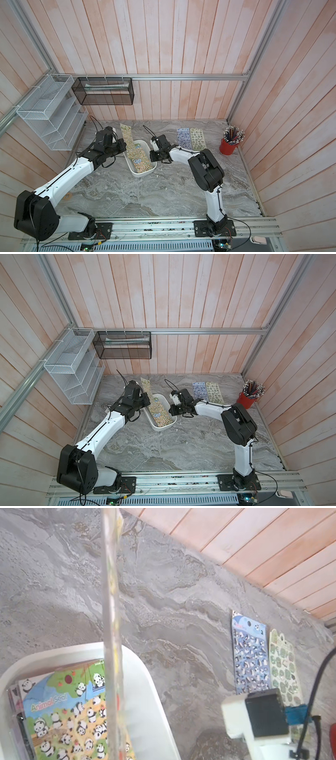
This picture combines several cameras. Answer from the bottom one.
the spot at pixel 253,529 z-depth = 20 in
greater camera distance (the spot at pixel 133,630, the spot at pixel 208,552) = The spot at pixel 208,552
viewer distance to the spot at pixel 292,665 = 22 in
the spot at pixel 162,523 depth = 19 in
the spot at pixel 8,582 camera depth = 10 in
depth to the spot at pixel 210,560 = 20 in
